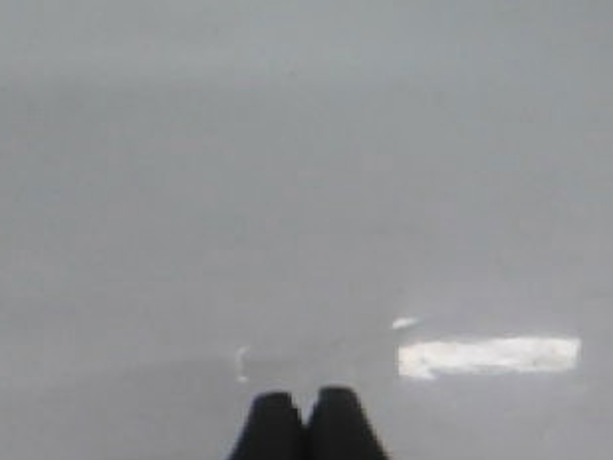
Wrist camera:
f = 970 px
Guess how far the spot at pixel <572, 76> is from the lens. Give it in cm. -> Roughly 16.9 cm.
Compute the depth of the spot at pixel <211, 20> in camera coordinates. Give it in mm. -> Its depth is about 165 mm.
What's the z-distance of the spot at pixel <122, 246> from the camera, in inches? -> Maybe 7.0 in.
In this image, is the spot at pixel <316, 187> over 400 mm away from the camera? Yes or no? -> No.
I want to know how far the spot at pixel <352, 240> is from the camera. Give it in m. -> Approximately 0.176 m.
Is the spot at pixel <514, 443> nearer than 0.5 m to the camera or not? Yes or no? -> Yes.
